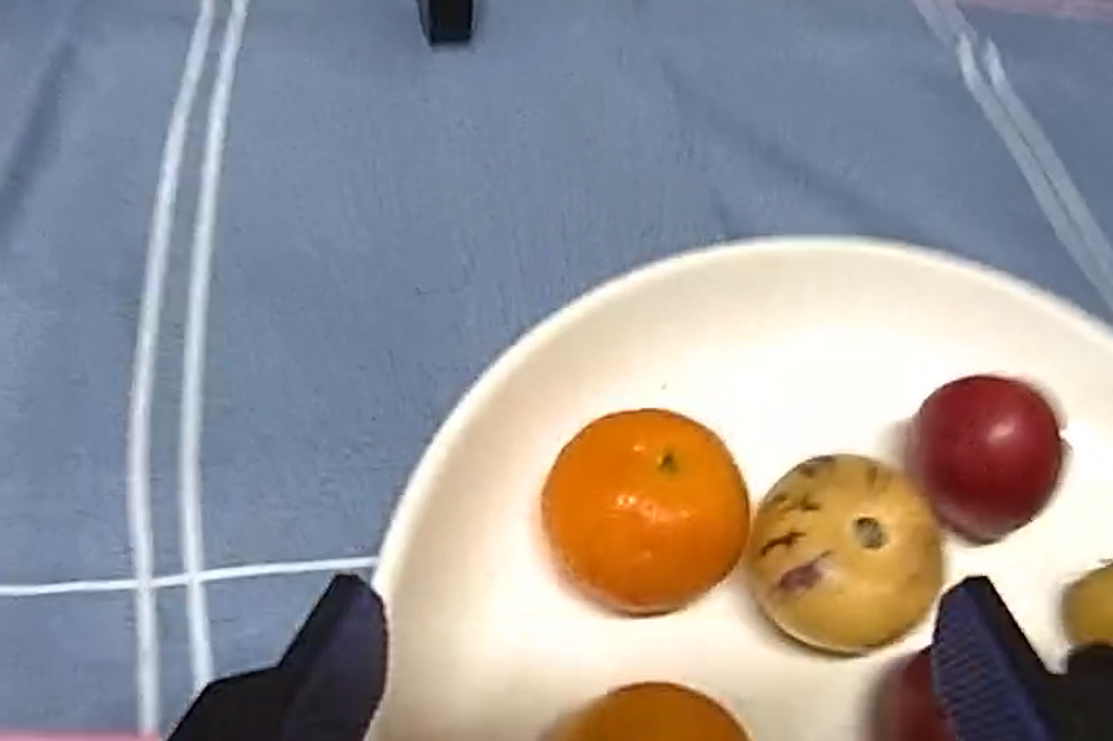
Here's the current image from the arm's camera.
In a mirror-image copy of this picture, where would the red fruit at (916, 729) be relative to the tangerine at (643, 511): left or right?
Left.
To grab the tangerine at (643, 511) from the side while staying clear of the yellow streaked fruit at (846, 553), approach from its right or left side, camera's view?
Left.
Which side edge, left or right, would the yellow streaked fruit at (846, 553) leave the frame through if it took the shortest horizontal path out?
Right.
